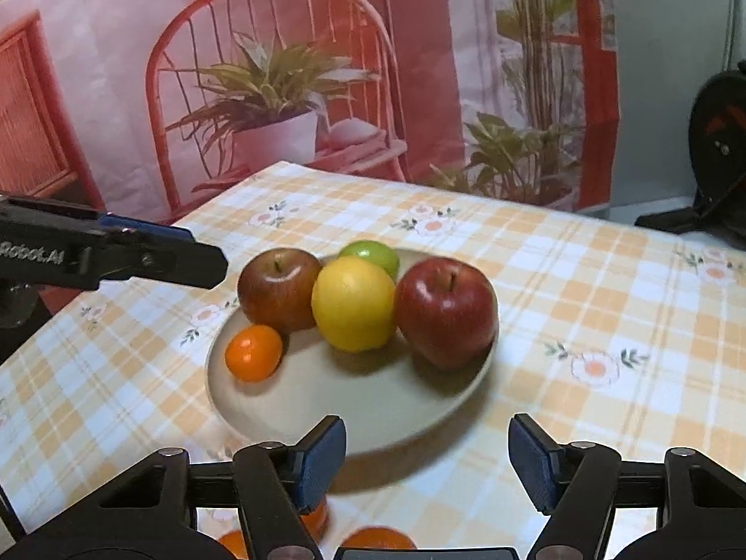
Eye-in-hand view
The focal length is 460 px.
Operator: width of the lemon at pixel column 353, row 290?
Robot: Approximately 0.053 m.
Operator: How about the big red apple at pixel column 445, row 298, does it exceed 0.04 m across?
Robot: Yes.
